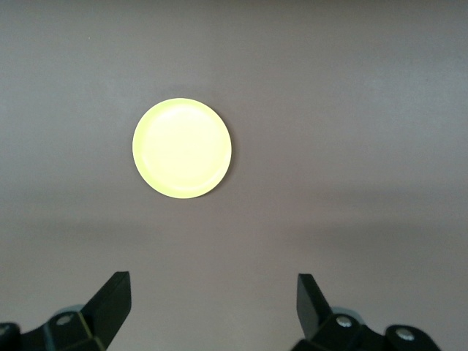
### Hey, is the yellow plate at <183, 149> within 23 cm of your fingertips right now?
no

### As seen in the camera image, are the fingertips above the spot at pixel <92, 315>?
yes

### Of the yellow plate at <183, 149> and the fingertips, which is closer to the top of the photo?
the yellow plate at <183, 149>

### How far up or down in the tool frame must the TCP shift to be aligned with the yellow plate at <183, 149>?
6.7 cm up

